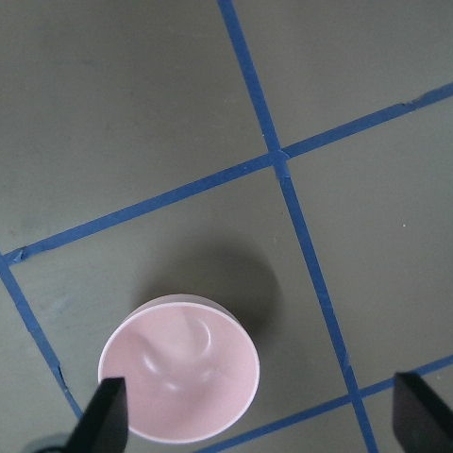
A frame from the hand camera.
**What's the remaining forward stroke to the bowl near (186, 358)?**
21.2 centimeters.

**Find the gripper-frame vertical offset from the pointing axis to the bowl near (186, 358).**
Down by 7.8 centimeters.

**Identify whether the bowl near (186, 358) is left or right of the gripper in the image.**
Left.

